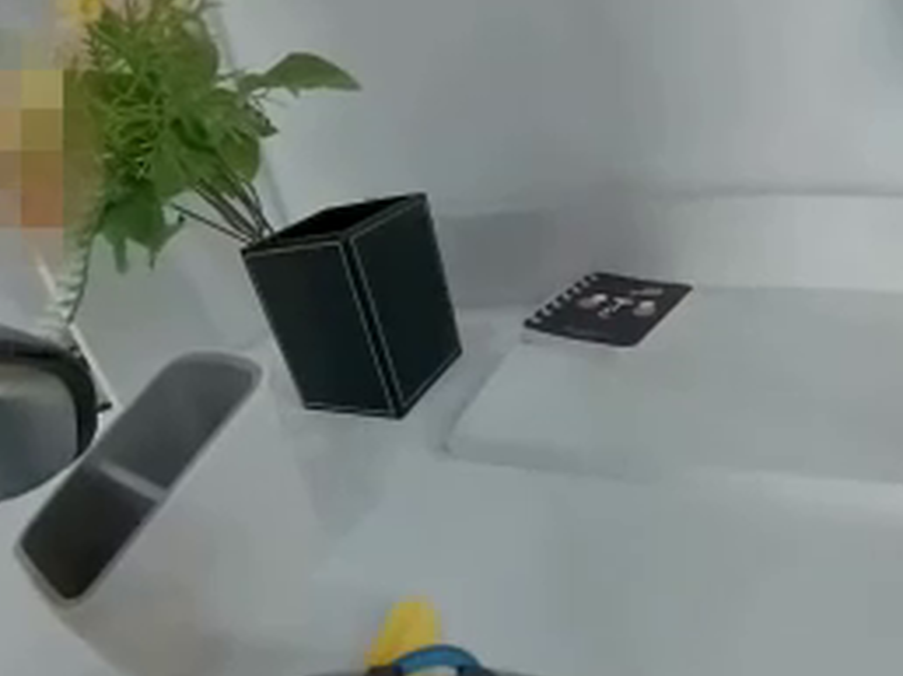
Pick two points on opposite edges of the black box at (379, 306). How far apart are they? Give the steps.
True size ≈ 11.8 cm
Opposite edges: (277, 348), (445, 279)
Size in pixels = √((445 − 277)² + (348 − 279)²) = 182 px
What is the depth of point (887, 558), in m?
0.158
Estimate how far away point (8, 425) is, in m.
0.084
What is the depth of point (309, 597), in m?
0.222
